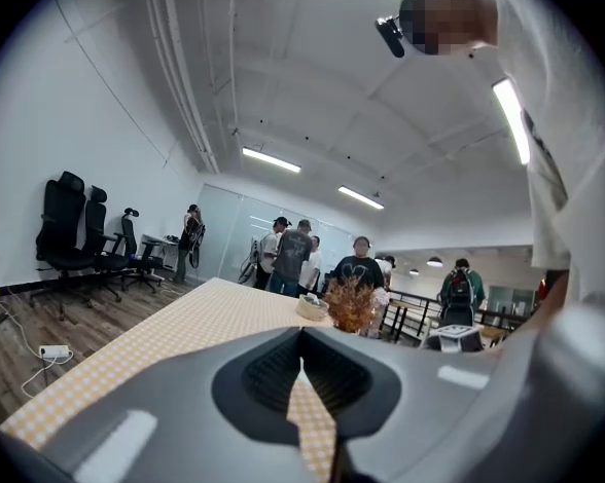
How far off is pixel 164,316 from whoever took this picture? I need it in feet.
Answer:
1.1 feet
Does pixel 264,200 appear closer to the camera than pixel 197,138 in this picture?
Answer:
No
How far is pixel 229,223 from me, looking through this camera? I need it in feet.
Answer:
11.4 feet
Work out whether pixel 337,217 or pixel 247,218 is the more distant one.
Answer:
Pixel 337,217
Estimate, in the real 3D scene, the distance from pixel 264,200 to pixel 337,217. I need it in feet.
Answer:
6.8 feet
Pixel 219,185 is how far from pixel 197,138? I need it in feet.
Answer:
4.6 feet
